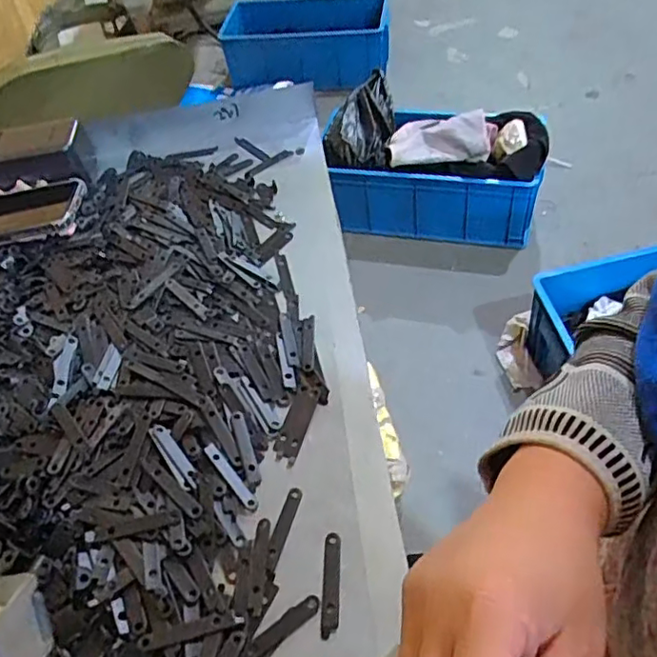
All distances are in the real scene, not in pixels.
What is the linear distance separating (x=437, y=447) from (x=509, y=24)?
1.681 m

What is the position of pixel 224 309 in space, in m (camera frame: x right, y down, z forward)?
(-0.080, -0.014, 0.465)

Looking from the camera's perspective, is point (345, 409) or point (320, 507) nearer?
point (320, 507)

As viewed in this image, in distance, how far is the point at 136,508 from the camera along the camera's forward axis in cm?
35.8

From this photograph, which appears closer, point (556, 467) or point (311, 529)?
point (556, 467)

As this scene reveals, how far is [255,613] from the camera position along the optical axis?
31.9 cm

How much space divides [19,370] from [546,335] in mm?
1035

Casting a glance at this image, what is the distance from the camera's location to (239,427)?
0.391 m

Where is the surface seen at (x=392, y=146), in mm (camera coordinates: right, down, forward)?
(166, -472, 1569)

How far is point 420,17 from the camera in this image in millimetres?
2465

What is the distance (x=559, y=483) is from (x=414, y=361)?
1.111 m

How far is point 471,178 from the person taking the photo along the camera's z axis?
4.912ft

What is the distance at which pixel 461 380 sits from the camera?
1372 millimetres

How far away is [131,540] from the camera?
0.345m

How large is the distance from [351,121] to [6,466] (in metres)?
1.449

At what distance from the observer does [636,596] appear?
28.9 centimetres

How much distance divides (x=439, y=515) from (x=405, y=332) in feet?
1.389

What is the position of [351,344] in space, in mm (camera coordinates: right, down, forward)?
(16, 11, 428)

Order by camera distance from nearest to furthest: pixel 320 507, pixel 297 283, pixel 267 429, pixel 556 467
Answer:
pixel 556 467 → pixel 320 507 → pixel 267 429 → pixel 297 283

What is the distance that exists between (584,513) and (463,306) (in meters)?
1.495

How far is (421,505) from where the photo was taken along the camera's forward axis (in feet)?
3.962

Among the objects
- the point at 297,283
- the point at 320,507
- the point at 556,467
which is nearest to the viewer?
the point at 556,467

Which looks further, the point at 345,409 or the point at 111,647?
the point at 345,409
